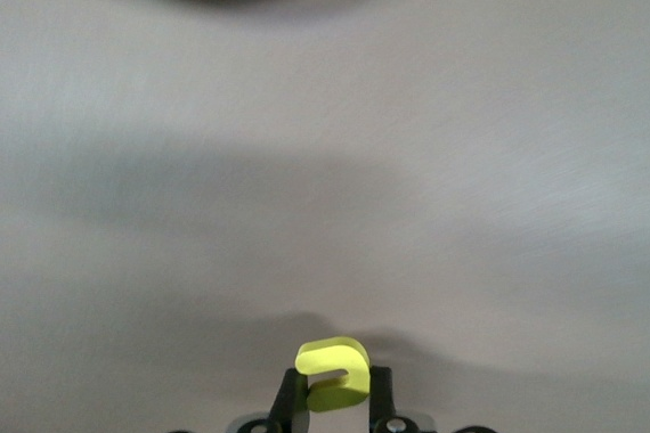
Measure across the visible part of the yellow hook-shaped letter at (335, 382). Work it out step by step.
Real size ~ 2.4 cm
Edge pixels: (327, 338), (340, 407)
Size in the image = sqrt((340 - 327)**2 + (407 - 338)**2) = 70 px
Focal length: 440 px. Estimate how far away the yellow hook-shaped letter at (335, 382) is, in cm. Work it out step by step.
Depth = focal length * real size / size in the image = 440 * 2.4 / 70 = 15.1 cm
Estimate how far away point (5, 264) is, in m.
0.186
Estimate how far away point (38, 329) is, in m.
0.189
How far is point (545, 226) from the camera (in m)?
0.178
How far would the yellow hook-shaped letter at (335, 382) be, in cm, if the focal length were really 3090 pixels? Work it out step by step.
Depth = focal length * real size / size in the image = 3090 * 2.4 / 70 = 105.9 cm
